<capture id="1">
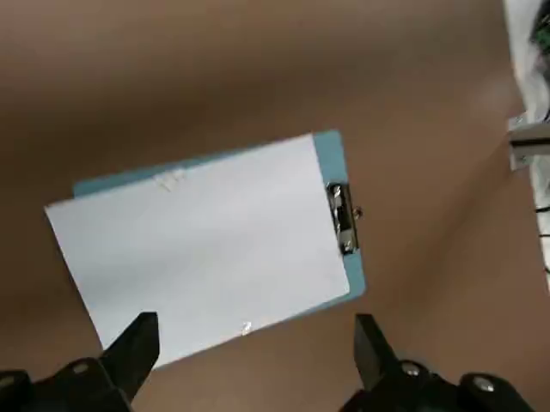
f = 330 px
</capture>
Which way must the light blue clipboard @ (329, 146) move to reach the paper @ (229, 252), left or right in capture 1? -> left
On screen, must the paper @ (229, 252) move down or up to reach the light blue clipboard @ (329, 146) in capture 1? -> up
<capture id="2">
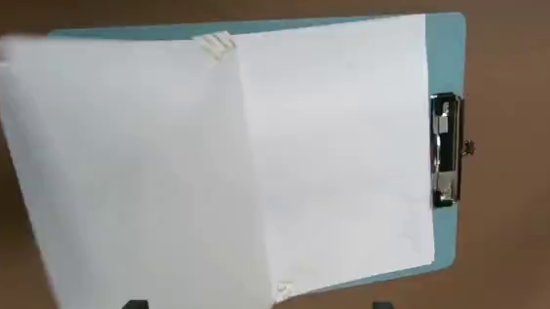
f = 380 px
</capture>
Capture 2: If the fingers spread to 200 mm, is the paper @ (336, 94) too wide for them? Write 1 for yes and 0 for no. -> 0
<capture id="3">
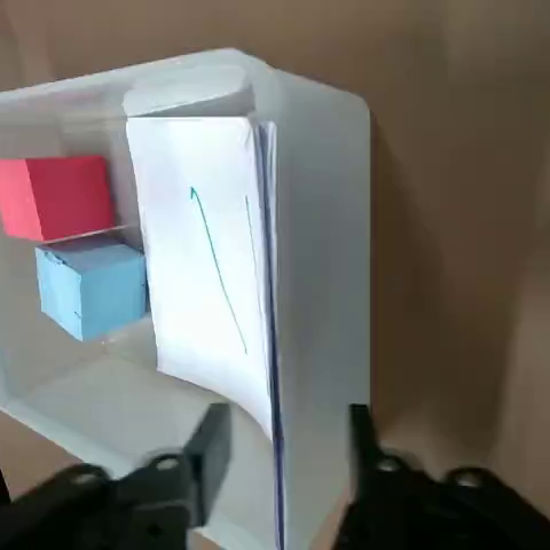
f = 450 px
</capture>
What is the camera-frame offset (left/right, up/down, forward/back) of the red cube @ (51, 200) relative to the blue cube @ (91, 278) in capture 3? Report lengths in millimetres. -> left: 32, up: 59, forward: 2
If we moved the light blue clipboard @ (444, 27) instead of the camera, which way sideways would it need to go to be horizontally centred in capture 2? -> left
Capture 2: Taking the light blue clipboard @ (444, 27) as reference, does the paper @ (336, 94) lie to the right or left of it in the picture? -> left
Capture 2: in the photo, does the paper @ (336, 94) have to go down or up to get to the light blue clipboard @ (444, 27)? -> up
